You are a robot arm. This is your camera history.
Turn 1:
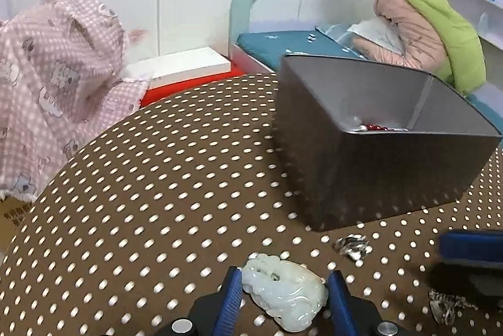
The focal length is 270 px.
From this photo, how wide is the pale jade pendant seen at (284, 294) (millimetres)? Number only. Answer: 28
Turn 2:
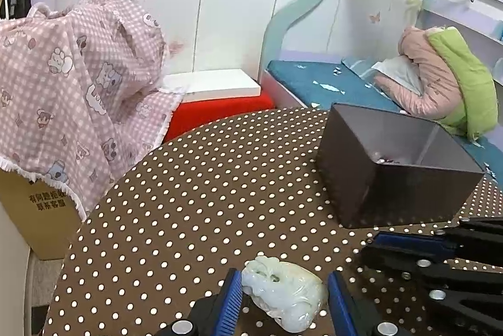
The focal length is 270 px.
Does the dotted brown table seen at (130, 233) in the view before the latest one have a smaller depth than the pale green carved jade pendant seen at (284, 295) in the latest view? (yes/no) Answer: No
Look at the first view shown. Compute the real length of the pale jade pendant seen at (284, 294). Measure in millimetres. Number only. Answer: 42
